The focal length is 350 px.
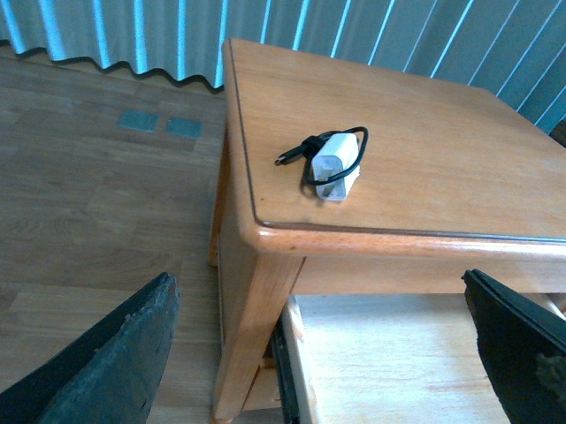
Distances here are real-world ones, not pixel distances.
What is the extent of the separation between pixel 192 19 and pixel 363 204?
1.40 metres

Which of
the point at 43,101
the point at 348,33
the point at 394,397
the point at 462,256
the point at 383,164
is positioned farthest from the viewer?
the point at 348,33

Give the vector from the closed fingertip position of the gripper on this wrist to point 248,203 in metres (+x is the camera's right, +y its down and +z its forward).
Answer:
(-0.036, -0.028, 0.156)

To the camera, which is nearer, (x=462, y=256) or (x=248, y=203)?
(x=248, y=203)

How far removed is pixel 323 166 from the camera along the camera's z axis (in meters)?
0.26

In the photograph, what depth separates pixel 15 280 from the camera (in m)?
0.71

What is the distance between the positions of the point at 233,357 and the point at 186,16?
4.590 ft

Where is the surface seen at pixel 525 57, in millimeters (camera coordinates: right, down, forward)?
(995, -653, 1430)

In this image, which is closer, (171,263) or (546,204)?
(546,204)

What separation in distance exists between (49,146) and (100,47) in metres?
0.58

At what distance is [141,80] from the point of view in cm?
149.7

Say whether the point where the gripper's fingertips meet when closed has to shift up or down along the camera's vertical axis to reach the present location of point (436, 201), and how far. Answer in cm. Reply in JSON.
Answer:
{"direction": "up", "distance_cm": 3.2}

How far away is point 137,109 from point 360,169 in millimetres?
1222

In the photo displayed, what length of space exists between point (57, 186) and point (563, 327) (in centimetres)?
108.4

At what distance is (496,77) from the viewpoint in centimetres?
148.6

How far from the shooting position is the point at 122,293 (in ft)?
2.44

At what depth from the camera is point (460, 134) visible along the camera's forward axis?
45.5cm

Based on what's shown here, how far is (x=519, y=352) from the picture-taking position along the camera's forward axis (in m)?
0.08

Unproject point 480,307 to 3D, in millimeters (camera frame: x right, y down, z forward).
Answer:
(52, 24, 92)

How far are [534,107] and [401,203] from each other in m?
1.72

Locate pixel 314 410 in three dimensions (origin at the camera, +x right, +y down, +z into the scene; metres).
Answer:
(0.026, 0.158, 0.286)

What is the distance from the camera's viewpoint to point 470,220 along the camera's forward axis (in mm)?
305

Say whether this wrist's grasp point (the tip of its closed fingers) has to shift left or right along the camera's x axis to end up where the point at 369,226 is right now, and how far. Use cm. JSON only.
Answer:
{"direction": "right", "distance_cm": 5.4}

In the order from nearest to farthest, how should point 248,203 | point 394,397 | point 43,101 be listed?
1. point 248,203
2. point 394,397
3. point 43,101

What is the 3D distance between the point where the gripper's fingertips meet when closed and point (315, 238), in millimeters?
149

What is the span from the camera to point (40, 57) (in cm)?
143.1

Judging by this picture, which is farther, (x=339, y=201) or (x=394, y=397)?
(x=394, y=397)
